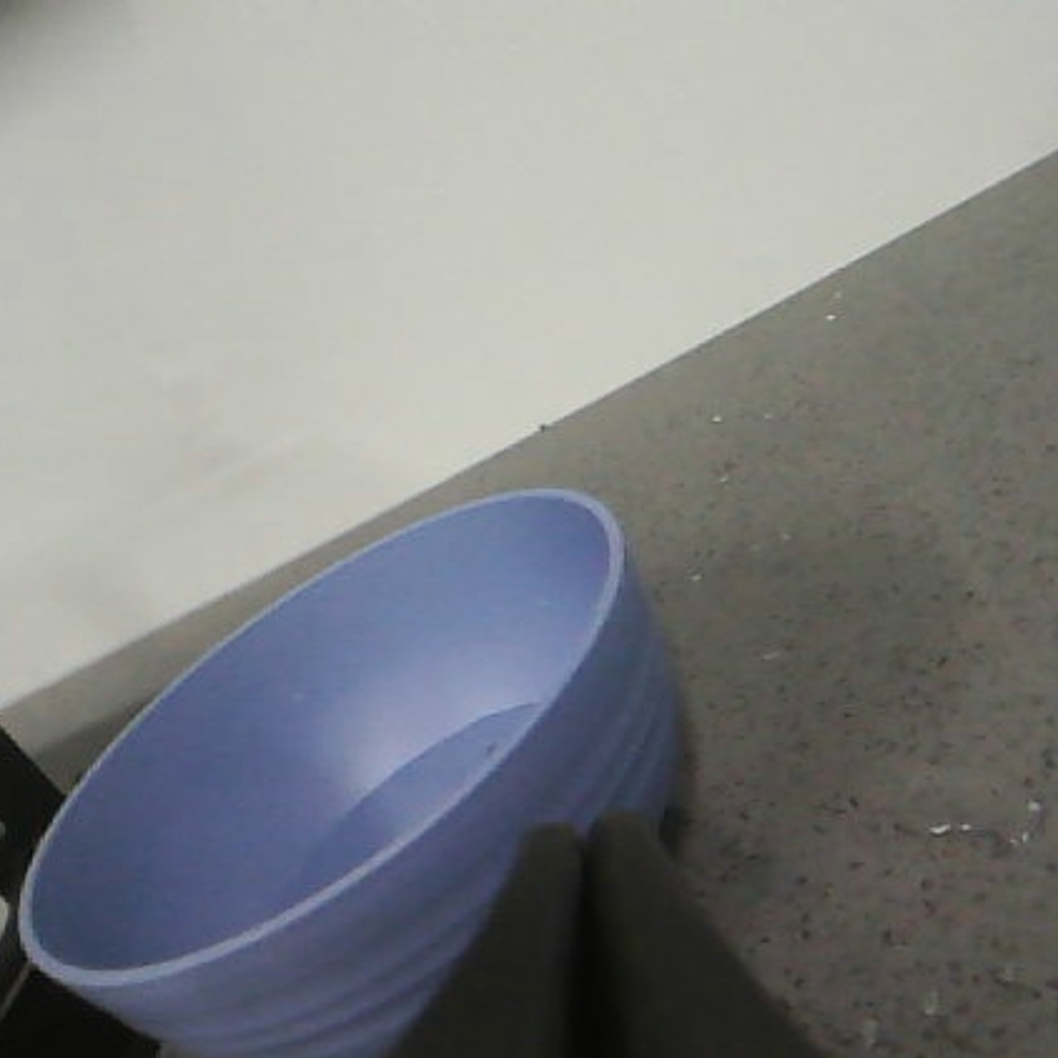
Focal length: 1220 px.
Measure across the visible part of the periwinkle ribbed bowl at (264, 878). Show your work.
Real size ≈ 12.6 cm
Edges: (113, 1013), (629, 560)
Size in pixels = √((629 − 113)² + (1013 − 560)²) = 687 px
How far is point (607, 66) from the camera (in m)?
0.509
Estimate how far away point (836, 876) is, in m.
0.253
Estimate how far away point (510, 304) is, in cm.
55.6
